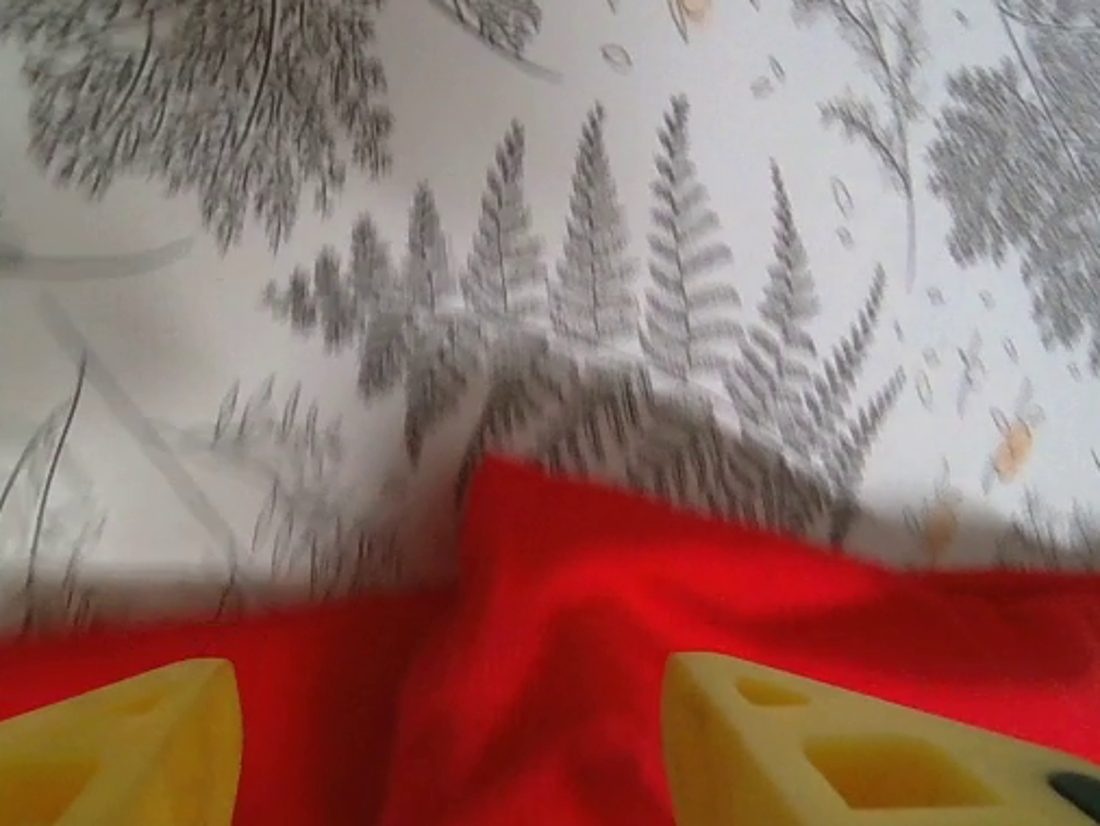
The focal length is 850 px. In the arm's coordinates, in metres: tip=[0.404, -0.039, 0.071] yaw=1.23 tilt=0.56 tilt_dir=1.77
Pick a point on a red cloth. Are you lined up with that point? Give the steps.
Red cloth: at (455, 746)
Where the gripper would land: (290, 536)
Gap right in the picture ≈ 0.016 m
Gap up in the picture ≈ -0.027 m
Picture right, in the arm's axes = (cos(yaw), sin(yaw)) = (cos(1.23), sin(1.23)) = (0.334, 0.942)
Picture up, in the arm's axes = (-sin(yaw), cos(yaw)) = (-0.942, 0.334)
Move = gap right × picture right + gap up × picture up = 0.016 × (0.334, 0.942) + (-0.027) × (-0.942, 0.334) = (0.031, 0.006) m
Goal = tip + move = (0.404, -0.039) + (0.031, 0.006) = (0.435, -0.033) m
Distance to move = √(0.031² + 0.006²) = 0.032 m
Lined up (within 0.02 m)? 0.032 ≥ 0.02, so no
